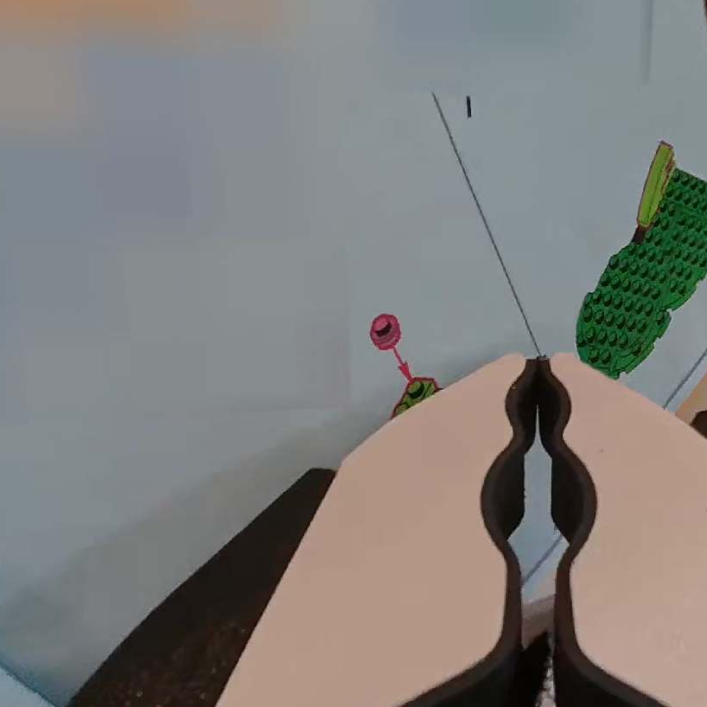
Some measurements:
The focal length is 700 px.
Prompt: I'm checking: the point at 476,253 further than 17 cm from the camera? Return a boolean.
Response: false

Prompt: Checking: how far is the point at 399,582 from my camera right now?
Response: As far as I can tell, the point at 399,582 is 7.8 cm from the camera.

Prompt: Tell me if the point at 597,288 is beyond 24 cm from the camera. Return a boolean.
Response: false

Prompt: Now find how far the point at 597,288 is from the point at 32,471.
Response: The distance from the point at 32,471 to the point at 597,288 is 11.3 cm.

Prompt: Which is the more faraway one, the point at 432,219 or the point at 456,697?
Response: Between the point at 432,219 and the point at 456,697, the more distant from the lens is the point at 432,219.

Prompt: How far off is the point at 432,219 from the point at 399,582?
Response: As the crow flies, the point at 399,582 to the point at 432,219 is 7.1 cm.

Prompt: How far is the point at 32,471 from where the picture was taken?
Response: Measured from the camera, the point at 32,471 is 10.0 cm away.

